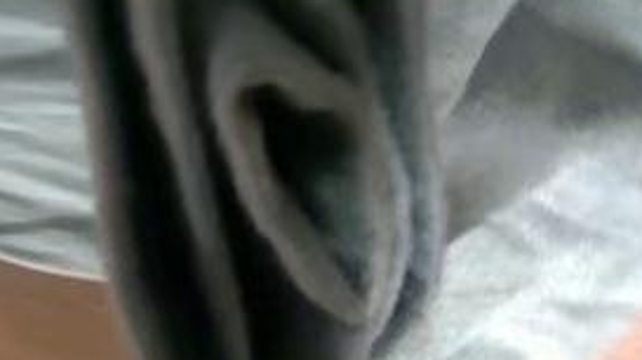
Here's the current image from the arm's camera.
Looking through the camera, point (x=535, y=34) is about 7.1 inches away.
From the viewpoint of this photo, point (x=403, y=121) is 7.1 inches away.
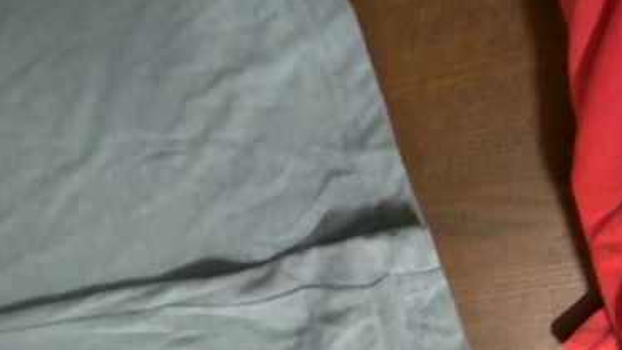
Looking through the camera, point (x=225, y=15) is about 9.4 inches away.
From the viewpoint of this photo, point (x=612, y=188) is 8.2 inches away.
